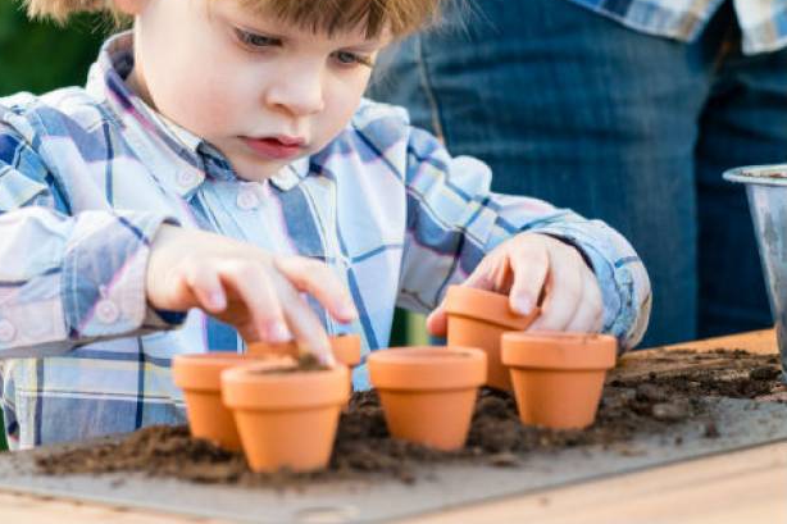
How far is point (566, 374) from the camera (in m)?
1.588
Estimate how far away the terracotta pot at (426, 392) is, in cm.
153.3
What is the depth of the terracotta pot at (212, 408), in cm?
152.7
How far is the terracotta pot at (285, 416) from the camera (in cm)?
147.7
